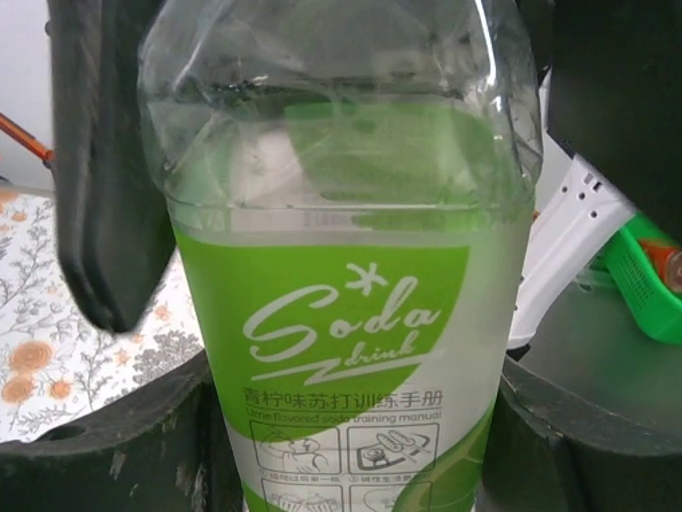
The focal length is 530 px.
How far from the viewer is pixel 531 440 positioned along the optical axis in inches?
3.18

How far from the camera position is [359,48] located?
0.209 feet

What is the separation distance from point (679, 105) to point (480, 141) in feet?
0.093

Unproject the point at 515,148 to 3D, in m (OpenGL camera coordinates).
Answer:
(0.022, 0.014, -0.066)

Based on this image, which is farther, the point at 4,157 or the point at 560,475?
the point at 4,157

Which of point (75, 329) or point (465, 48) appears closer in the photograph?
point (465, 48)

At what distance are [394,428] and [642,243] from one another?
2.887ft

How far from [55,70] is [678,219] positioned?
8.5cm

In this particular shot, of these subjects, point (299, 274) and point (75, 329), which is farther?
point (75, 329)

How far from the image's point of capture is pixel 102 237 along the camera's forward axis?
0.061m

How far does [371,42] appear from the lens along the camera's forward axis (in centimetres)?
6.4

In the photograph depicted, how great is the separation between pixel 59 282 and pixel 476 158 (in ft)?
2.231

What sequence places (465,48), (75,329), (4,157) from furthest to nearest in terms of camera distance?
1. (4,157)
2. (75,329)
3. (465,48)

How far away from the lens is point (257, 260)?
0.071 metres

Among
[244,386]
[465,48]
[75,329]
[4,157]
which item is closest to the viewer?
[465,48]

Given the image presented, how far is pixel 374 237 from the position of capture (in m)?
0.069

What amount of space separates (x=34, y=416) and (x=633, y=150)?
0.582 meters

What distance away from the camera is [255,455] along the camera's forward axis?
0.093m

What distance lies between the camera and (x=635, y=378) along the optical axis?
705 mm

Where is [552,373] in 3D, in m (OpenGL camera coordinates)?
(0.281, -0.156, -0.684)

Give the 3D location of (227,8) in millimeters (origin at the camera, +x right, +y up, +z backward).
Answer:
(-15, 32, -68)

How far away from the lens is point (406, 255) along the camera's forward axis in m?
0.070
